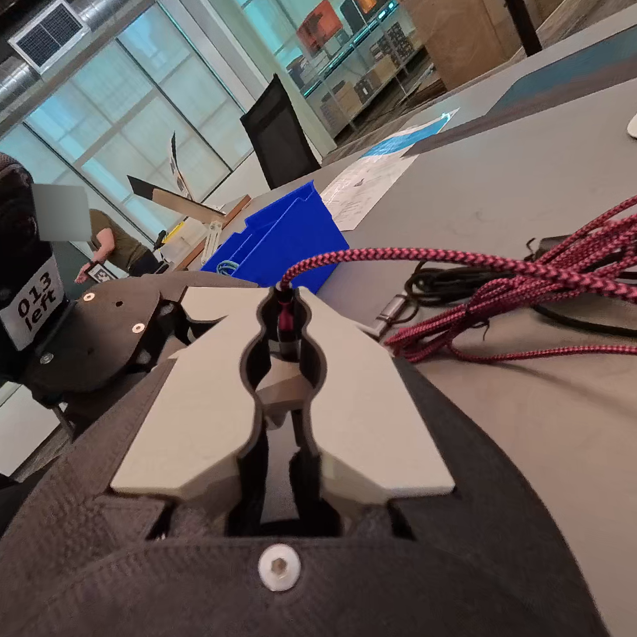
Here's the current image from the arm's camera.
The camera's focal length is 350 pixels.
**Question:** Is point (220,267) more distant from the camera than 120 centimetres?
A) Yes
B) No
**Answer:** B)

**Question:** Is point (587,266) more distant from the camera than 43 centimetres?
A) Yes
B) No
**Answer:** B)

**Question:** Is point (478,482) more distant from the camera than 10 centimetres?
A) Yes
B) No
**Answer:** B)

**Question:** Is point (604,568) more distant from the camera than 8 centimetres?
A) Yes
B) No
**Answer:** A)

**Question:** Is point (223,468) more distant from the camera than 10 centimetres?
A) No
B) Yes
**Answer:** A)

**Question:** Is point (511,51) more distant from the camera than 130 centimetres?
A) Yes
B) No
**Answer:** A)

